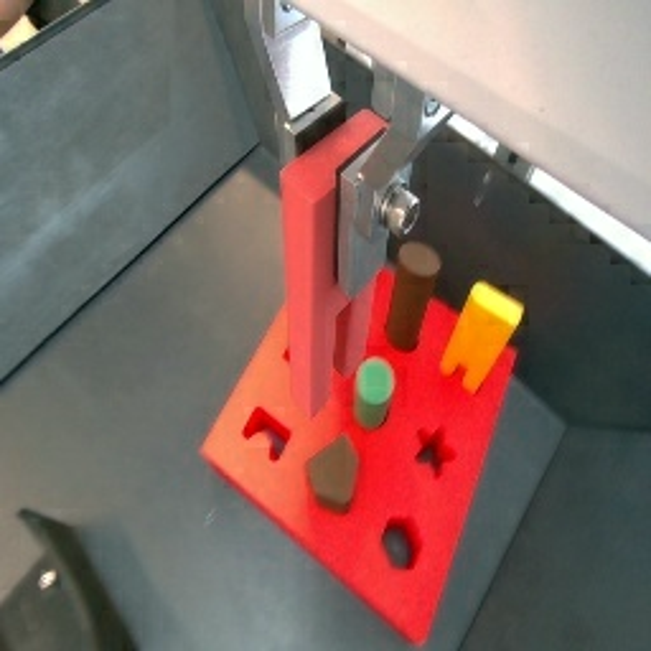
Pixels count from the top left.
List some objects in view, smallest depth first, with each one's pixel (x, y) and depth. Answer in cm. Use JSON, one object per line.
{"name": "brown pentagonal block", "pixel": [331, 474], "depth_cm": 31.5}
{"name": "yellow block", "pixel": [489, 319], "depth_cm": 31.8}
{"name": "brown cylinder", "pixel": [418, 268], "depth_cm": 32.5}
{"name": "green cylinder", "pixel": [375, 380], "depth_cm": 34.4}
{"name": "red shape sorting board", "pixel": [420, 471], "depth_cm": 36.3}
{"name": "black plastic bracket", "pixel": [62, 603], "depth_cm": 36.7}

